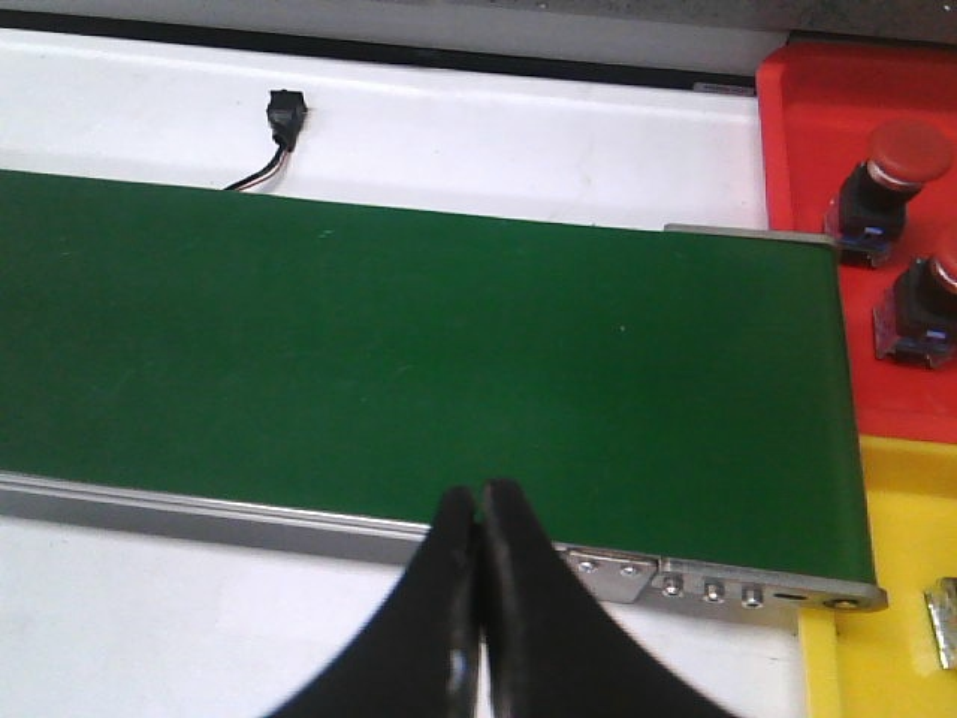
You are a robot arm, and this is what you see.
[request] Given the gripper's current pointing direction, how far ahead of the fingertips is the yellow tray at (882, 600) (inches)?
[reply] about 4 inches
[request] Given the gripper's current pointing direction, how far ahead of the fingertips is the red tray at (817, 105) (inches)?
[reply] about 15 inches
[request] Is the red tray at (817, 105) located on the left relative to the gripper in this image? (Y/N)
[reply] N
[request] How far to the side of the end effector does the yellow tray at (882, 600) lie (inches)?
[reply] 6 inches right
